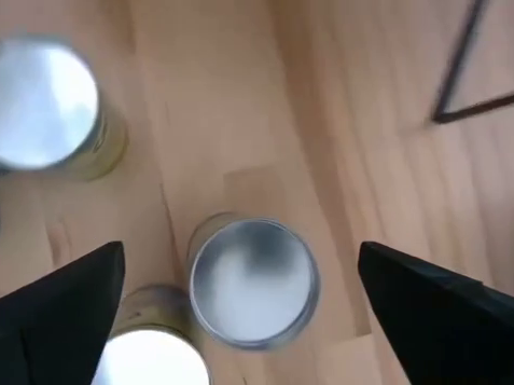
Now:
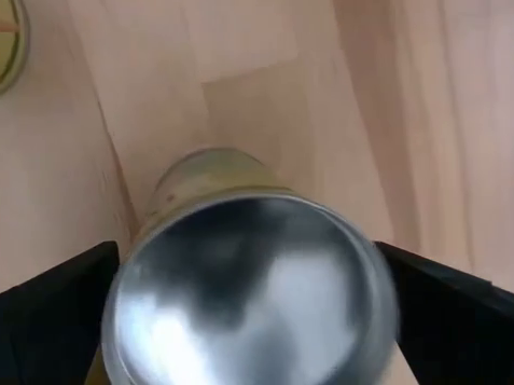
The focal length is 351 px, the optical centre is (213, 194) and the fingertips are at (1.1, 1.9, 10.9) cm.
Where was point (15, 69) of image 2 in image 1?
[118, 161]
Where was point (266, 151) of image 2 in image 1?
[260, 215]
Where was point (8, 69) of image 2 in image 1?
[116, 161]
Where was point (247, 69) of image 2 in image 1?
[250, 167]
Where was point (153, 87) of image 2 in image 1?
[195, 175]
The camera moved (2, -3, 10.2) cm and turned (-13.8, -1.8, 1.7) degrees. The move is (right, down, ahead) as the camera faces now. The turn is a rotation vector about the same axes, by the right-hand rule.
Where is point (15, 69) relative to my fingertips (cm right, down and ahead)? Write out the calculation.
Match in image 1: (118, 161)
Lens distortion: small
Corrected for the turn = (118, 161) rotated by (13.8, 1.8, -1.7) degrees = (123, 76)
Parallax in x = 123 − 15 = 108 px
Pixels from centre = 123 − 213 = -90 px
Depth = (focal length × move right − pixels from centre × move ahead) ÷ parallax = (351 × 2 − (-90) × 10.2) ÷ 108 = (702 − (-918)) ÷ 108 = 1620 ÷ 108 = 15.0 cm
Right of the camera ≈ -8.6 cm
Down from the camera ≈ -5.4 cm
Offset = (right, down, depth) − fingertips = (-8.6, -5.4, 15.0) − (1.1, 1.9, 10.9) = (-9.7, -7.3, 4.1) cm
If I closed now, would that point be between the fingertips? no
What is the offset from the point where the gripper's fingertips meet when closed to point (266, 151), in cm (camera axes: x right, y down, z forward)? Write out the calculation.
Match in image 1: (260, 215)
Lens distortion: small
Corrected for the turn = (260, 215) rotated by (13.8, 1.8, -1.7) degrees = (271, 128)
Parallax in y = 128 − 151 = -23 px
Pixels from centre = 128 − 194 = -66 px
Depth = (focal length × move down − pixels from centre × move ahead) ÷ parallax = (351 × (-3) − (-66) × 10.2) ÷ (-23) = (-1053 − (-673.2)) ÷ (-23) = -379.8 ÷ (-23) = 16.5 cm
Right of the camera = (x − centre x) × depth ÷ focal length = (266 − 213) × 16.5 ÷ 351 = 2.5 cm
Down from the camera = (y − centre y) × depth ÷ focal length = (151 − 194) × 16.5 ÷ 351 = -2.0 cm
Offset = (right, down, depth) − fingertips = (2.5, -2.0, 16.5) − (1.1, 1.9, 10.9) = (1.4, -3.9, 5.6) cm
If I closed now, would that point be between the fingertips? no
